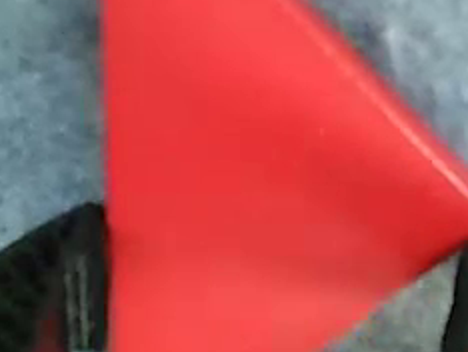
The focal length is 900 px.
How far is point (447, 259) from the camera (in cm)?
11.3
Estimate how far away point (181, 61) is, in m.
0.104
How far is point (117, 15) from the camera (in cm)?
10.2
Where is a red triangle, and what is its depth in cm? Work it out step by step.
Location: (279, 189)
Edges: (106, 146), (432, 137)
Size in the image = √((432 - 106)² + (146 - 137)²) = 326 px
Actual size ≈ 3.9 cm
Distance from the camera = focal length · actual size / size in the image = 900 · 3.9 / 326 = 10.8 cm
